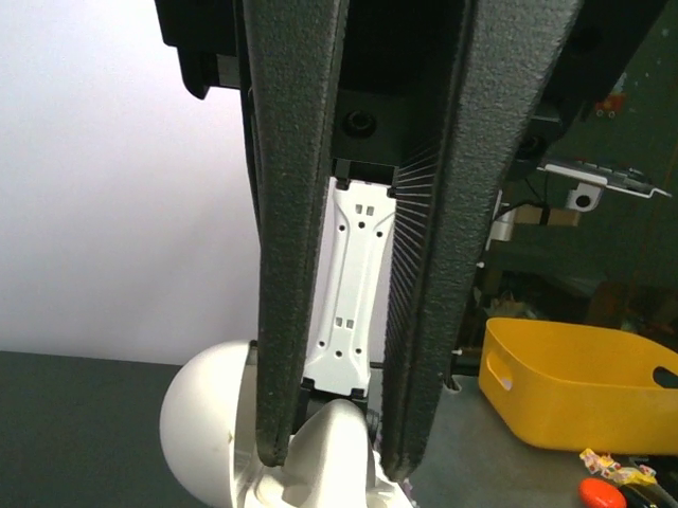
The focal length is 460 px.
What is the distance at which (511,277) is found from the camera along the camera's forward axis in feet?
9.338

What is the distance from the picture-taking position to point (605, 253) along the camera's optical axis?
112.07 inches

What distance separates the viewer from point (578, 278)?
2881 millimetres

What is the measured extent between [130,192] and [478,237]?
2.250ft

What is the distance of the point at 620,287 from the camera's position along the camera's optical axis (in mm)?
2925

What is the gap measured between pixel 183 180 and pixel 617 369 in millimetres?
795

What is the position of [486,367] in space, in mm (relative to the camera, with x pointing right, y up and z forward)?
(235, -182, 744)

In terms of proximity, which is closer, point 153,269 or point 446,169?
point 446,169

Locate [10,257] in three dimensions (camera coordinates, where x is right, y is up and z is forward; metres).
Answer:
(-0.489, -0.005, 0.659)

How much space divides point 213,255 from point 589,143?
2.573 meters

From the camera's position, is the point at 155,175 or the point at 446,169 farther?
the point at 155,175

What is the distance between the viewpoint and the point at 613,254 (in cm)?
285.5

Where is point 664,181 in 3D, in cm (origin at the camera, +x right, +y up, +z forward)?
(188.4, 42.0, 273.1)

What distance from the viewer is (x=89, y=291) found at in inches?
27.08

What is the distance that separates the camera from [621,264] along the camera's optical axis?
2879 millimetres

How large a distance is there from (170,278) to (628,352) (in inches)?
30.81

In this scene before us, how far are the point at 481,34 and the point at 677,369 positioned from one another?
88.4 cm

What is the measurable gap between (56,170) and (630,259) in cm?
313.0

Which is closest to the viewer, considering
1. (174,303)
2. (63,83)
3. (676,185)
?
(63,83)

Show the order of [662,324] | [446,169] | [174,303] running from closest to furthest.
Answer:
1. [446,169]
2. [174,303]
3. [662,324]

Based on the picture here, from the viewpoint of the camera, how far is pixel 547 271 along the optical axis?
285.1 cm

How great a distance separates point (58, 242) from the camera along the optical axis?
0.664 meters

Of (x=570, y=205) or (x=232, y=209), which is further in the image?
(x=570, y=205)
